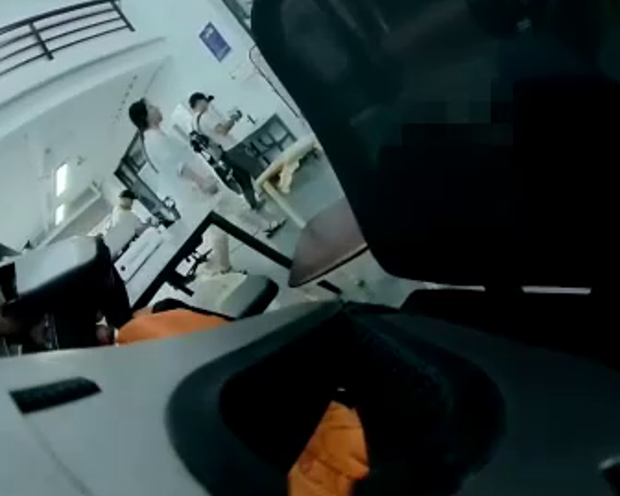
depth at the point at (312,240): 1013 mm
depth at the point at (307,10): 240 mm
depth at the point at (331,50): 258 mm
depth at the point at (119,240): 1165 mm
depth at the point at (178,26): 2706 mm
depth at the point at (209,48): 2814 mm
